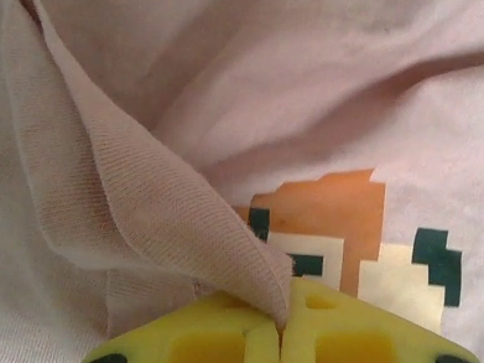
How far to the left or right of where the gripper is pointing is the pink cloth @ (123, 197)? 0.03 m to the left
I'm the arm. In my wrist camera, how far is the pink cloth @ (123, 197) above or below where I'm pointing? 0.02 m up
